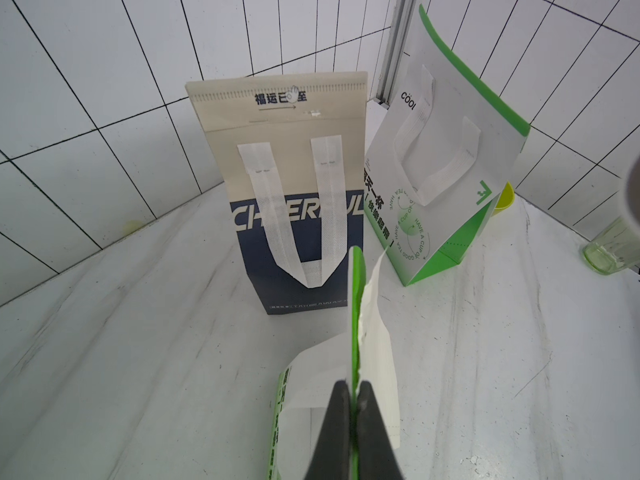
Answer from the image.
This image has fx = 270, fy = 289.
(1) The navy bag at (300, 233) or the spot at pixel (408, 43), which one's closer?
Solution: Should be the navy bag at (300, 233).
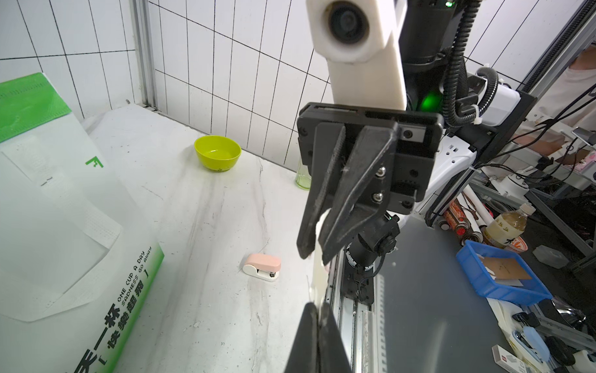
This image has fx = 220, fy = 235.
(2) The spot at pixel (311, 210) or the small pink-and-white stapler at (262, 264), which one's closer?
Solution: Should be the spot at pixel (311, 210).
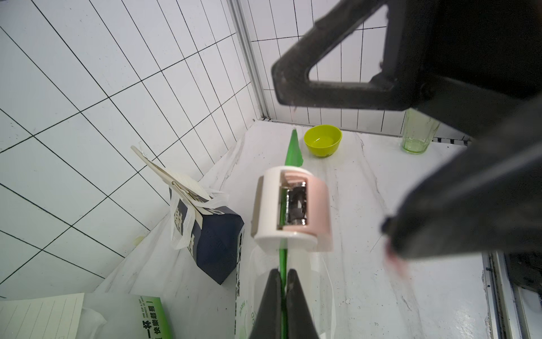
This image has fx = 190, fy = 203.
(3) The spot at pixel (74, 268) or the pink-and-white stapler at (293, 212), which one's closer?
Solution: Should be the pink-and-white stapler at (293, 212).
